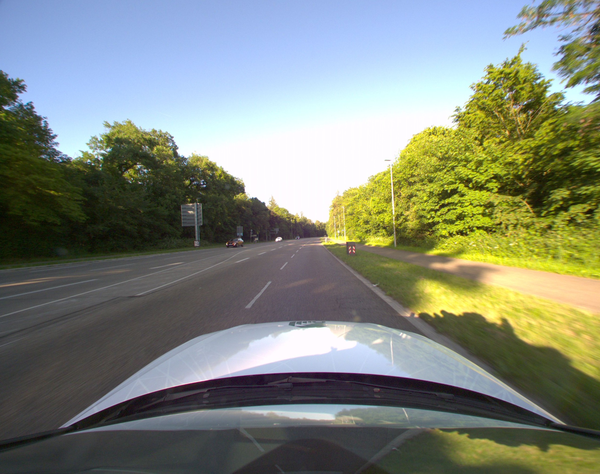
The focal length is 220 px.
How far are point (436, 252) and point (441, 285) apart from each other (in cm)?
914

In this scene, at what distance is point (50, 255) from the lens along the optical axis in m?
18.7

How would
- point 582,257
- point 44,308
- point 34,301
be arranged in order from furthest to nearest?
point 582,257
point 34,301
point 44,308

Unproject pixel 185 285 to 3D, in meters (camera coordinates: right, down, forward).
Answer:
(-3.99, 1.65, 7.56)

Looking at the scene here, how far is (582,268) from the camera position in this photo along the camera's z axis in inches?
268

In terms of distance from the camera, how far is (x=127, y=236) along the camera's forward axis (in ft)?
85.2

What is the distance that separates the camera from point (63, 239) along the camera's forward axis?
19610 mm

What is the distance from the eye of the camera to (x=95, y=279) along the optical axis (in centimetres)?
894

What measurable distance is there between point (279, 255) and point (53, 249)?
755 inches

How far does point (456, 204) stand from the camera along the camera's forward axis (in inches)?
554

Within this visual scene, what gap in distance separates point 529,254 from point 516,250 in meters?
0.61

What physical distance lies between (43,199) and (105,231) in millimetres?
4696

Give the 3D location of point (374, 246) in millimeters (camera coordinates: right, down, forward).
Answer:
(8386, 1252, 26800)

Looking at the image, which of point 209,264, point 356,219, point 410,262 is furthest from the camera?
point 356,219

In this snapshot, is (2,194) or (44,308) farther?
(2,194)

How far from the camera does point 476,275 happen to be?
25.0 feet

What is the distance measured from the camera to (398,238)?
24.7 m

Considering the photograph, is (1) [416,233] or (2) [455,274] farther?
(1) [416,233]

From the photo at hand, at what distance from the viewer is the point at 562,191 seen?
29.6 feet

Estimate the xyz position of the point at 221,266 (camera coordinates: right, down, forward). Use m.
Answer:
(-4.47, 1.66, 12.08)

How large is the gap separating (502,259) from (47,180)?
2669cm

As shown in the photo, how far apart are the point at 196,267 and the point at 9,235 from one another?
53.8 feet

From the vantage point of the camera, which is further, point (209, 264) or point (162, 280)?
point (209, 264)
